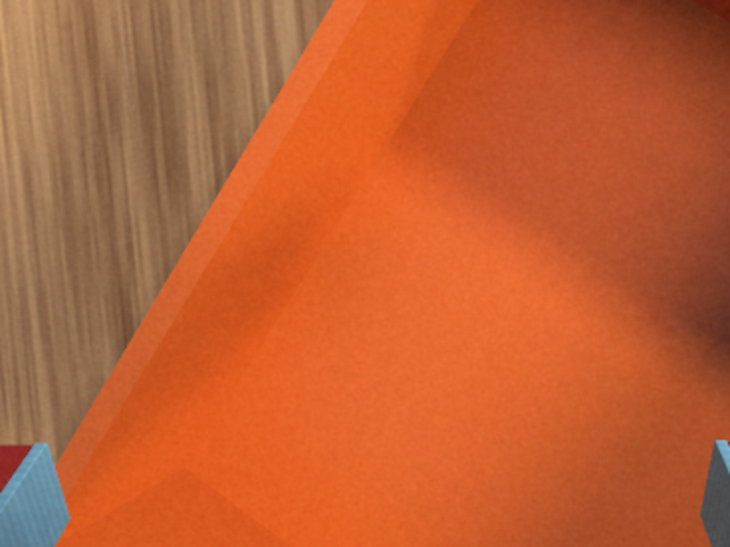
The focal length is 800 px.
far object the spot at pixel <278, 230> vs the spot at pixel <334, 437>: the spot at pixel <334, 437>
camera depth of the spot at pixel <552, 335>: 0.20 m
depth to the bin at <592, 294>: 0.20 m
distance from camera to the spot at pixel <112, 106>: 0.24 m
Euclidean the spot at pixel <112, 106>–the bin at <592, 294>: 0.14 m
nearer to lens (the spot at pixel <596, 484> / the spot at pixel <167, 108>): the spot at pixel <596, 484>
